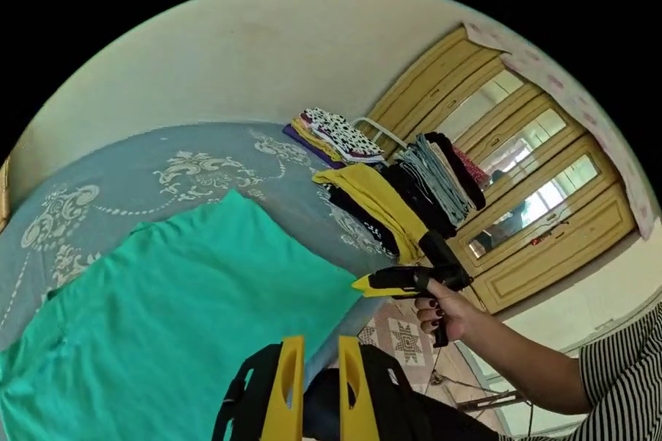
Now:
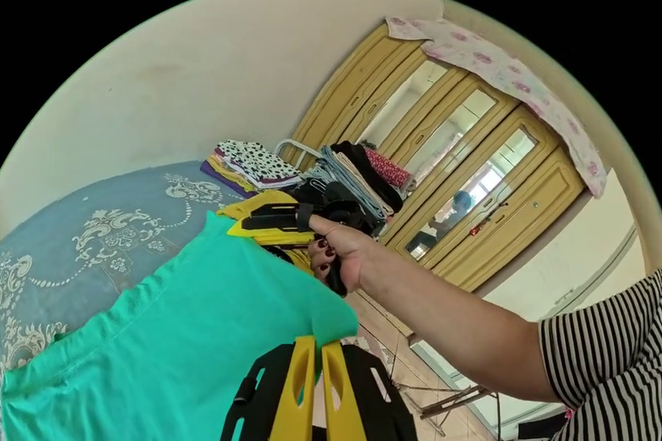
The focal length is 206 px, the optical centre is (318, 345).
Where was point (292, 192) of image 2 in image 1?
[379, 169]
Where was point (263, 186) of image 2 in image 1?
[351, 159]
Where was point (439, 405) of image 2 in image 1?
[475, 403]
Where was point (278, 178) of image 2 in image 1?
[364, 154]
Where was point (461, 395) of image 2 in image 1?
[497, 398]
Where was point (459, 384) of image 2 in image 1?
[493, 389]
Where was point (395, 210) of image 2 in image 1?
[477, 207]
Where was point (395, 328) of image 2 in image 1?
hidden
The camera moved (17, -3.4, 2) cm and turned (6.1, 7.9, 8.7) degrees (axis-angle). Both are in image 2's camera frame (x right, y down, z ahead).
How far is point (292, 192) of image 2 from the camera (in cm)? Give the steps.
Same point in image 1: (379, 169)
Lens distortion: too large to triangulate
Depth ≈ 76.6 cm
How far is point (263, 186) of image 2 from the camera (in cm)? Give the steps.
Same point in image 1: (351, 159)
Lens distortion: too large to triangulate
Depth ≈ 72.2 cm
